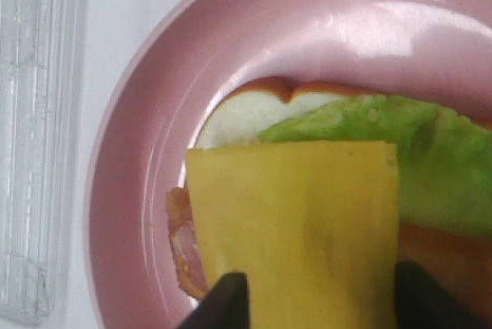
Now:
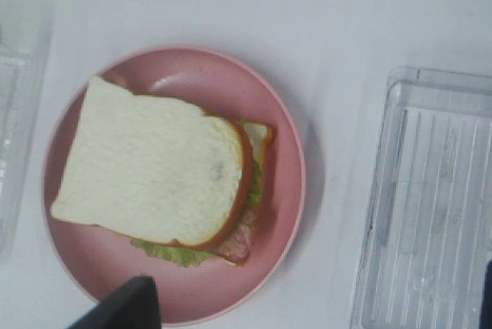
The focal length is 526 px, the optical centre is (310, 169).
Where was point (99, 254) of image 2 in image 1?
out of view
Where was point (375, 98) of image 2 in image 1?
out of view
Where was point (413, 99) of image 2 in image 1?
out of view
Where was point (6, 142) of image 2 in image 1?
[36, 130]
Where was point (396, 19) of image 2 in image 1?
out of view
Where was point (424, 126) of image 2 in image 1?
out of view
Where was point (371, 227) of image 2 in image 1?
out of view
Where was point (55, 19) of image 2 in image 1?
out of view
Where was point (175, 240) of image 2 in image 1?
out of view
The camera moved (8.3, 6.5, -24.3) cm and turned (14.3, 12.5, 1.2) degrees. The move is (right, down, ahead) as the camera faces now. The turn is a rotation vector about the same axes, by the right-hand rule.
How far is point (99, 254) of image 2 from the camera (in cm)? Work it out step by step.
Same point in image 1: out of view, so can't triangulate
Depth ≈ 42.0 cm
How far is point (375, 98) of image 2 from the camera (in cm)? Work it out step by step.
Same point in image 1: out of view, so can't triangulate
Depth ≈ 41.6 cm
